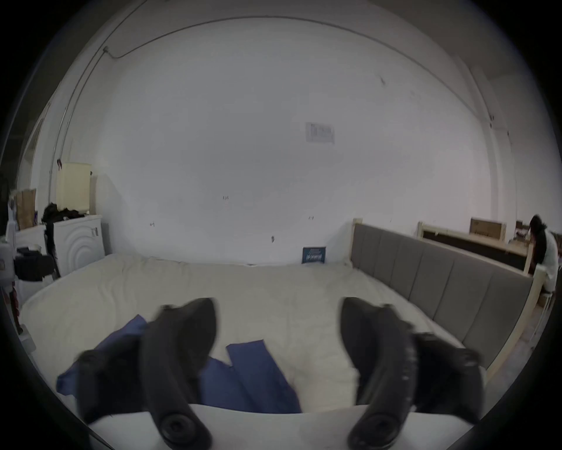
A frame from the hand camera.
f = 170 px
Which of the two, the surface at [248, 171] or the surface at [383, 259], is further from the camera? That would be the surface at [248, 171].
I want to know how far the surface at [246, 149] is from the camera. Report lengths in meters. Approximately 1.077 metres.
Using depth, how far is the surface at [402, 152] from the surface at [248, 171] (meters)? Straight line: 1.387 metres.
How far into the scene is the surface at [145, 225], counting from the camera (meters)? Close to 1.064 metres.
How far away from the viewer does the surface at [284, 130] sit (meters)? Around 1.082 metres.
